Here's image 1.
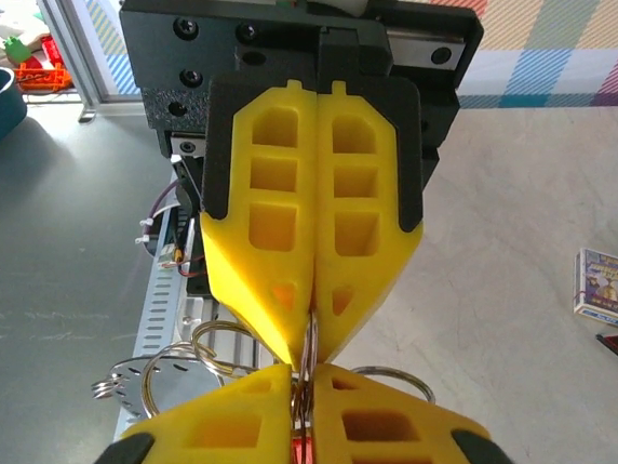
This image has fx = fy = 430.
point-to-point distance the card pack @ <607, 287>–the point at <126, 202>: 0.61 metres.
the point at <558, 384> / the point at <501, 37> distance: 0.54 metres.
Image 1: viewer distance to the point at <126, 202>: 0.59 metres.
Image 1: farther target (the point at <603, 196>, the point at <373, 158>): The point at <603, 196>.
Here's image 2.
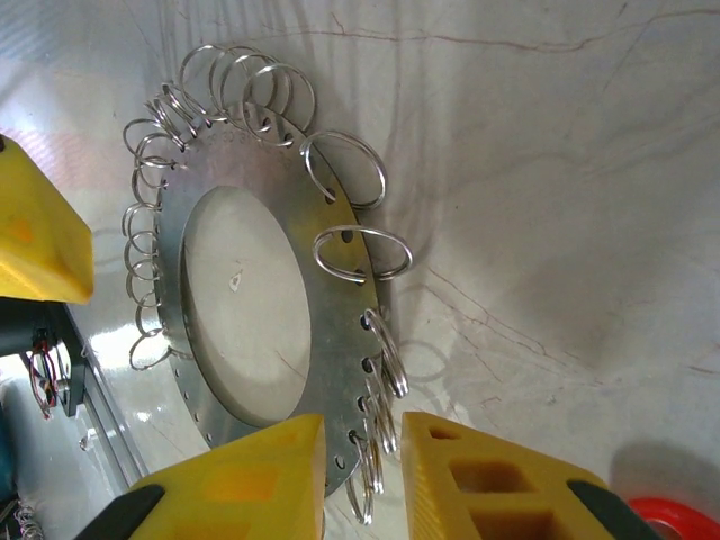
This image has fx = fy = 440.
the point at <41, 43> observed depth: 0.32 metres.
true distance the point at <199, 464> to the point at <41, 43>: 0.37 metres.
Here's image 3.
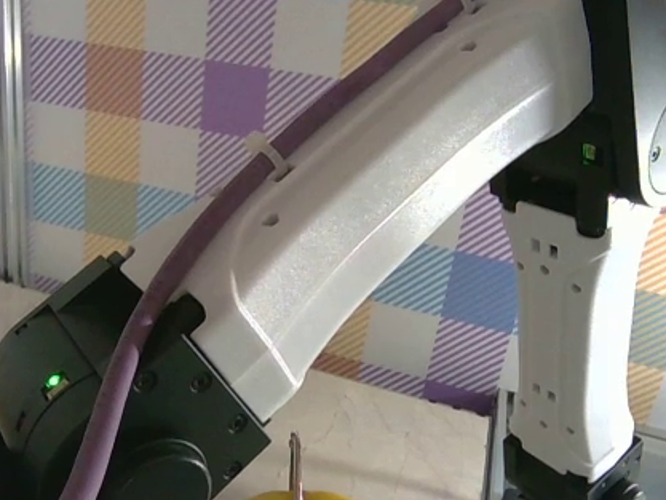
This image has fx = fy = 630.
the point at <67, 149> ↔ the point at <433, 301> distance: 0.56 metres.
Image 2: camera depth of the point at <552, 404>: 0.09 metres.
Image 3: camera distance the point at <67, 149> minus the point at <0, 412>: 0.70 metres.
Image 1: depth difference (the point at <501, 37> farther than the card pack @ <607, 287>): 0.20 metres.
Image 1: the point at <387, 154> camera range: 0.10 metres.
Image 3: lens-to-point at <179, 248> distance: 0.19 metres.
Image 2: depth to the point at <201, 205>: 0.18 metres.
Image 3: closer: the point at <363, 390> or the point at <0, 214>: The point at <363, 390>.
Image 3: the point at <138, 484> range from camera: 0.16 metres.
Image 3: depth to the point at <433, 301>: 0.80 metres.
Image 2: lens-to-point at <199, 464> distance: 0.07 metres.
